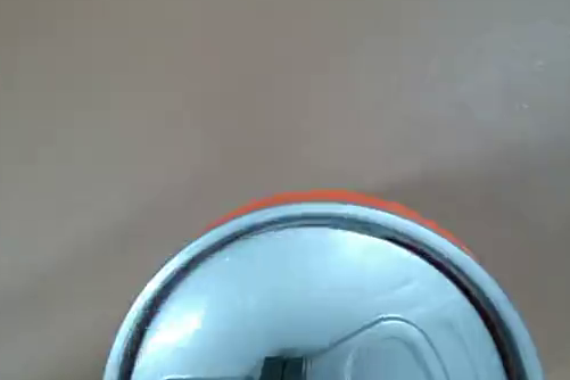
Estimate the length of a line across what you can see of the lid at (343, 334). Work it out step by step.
Physical size ≈ 13.7 cm
Edges: (127, 316), (498, 347)
Size in pixels = √((498 - 127)² + (347 - 316)²) = 372 px
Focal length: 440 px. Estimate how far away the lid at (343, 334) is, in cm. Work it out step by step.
Distance = focal length · physical size / size in pixels = 440 · 13.7 / 372 = 16.2 cm
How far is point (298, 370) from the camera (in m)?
0.139
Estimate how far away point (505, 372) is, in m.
0.160
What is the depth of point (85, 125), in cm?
37.6
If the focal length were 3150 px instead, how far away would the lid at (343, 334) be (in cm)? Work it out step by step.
Distance = focal length · physical size / size in pixels = 3150 · 13.7 / 372 = 116.0 cm
